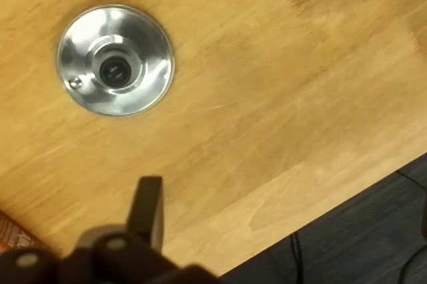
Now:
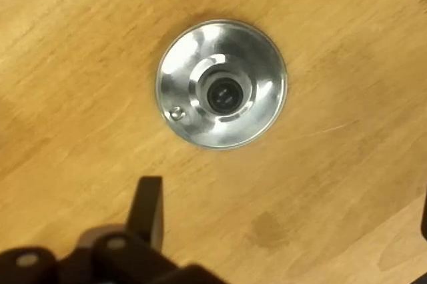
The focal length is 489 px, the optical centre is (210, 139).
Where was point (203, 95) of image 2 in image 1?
[97, 70]
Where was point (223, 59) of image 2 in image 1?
[118, 39]
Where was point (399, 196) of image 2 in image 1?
[270, 169]
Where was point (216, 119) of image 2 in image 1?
[110, 90]
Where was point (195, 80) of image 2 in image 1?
[91, 55]
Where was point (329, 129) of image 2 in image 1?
[211, 107]
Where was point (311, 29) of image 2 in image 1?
[198, 20]
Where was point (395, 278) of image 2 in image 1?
[264, 237]
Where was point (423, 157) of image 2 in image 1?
[291, 137]
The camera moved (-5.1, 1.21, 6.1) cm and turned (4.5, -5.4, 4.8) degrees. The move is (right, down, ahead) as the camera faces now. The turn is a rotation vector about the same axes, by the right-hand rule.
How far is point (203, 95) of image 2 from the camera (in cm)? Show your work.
In image 1: (97, 70)
Lens distortion: small
Corrected for the turn = (97, 70) rotated by (-4.5, 5.4, -4.8) degrees = (142, 117)
Shift in x = 142 − 203 = -61 px
Pixels from centre = 142 − 210 = -68 px
Depth = (focal length × move right − pixels from centre × move ahead) / shift = (489 × (-5.1) − (-68) × 6.1) / (-61) = (-2493.9 − (-414.8)) / (-61) = -2079.1 / (-61) = 34.1 cm
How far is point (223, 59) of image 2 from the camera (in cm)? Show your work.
In image 1: (118, 39)
Lens distortion: small
Corrected for the turn = (118, 39) rotated by (-4.5, 5.4, -4.8) degrees = (160, 85)
Shift in x = 160 − 223 = -63 px
Pixels from centre = 160 − 210 = -50 px
Depth = (focal length × move right − pixels from centre × move ahead) / shift = (489 × (-5.1) − (-50) × 6.1) / (-63) = (-2493.9 − (-305)) / (-63) = -2188.9 / (-63) = 34.7 cm
